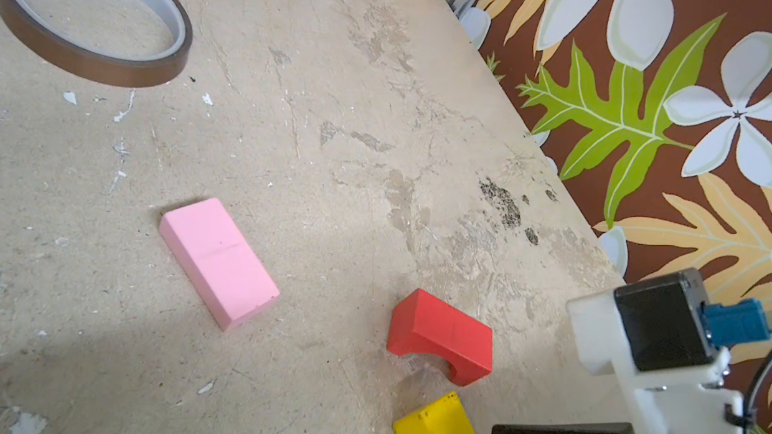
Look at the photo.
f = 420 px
Query: Tell me whether the red block at pixel (430, 328) is left or right of the pink block at pixel (218, 261) in the image.
Result: right
Query: Using the pink block at pixel (218, 261) as the anchor, which vertical direction in the image is the red block at pixel (430, 328)? Answer up or down.
Result: down
